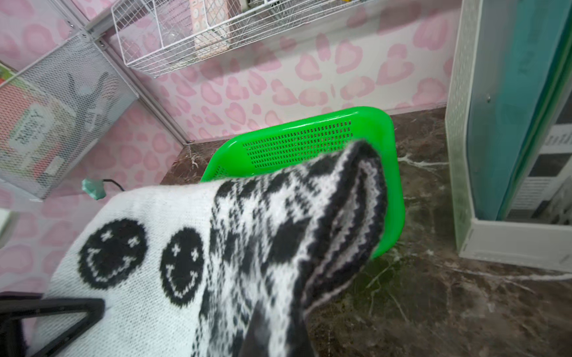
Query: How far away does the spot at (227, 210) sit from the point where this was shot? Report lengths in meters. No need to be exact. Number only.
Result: 0.19
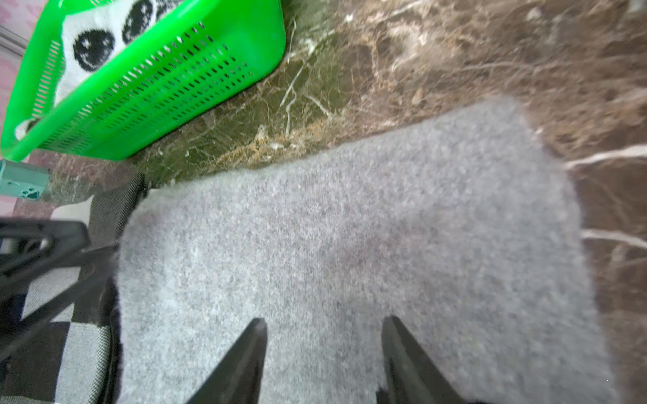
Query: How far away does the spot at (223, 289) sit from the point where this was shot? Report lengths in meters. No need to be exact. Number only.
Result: 0.16
